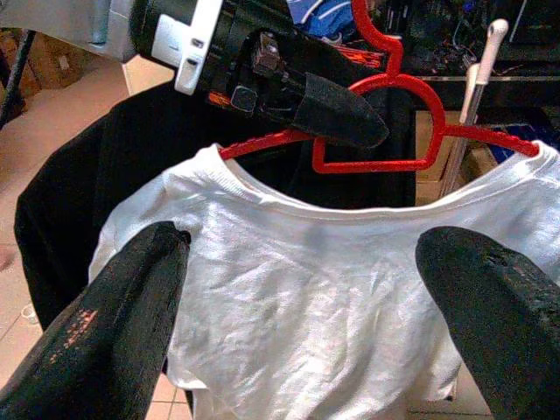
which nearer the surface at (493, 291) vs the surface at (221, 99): The surface at (493, 291).
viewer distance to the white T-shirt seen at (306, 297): 291 mm.
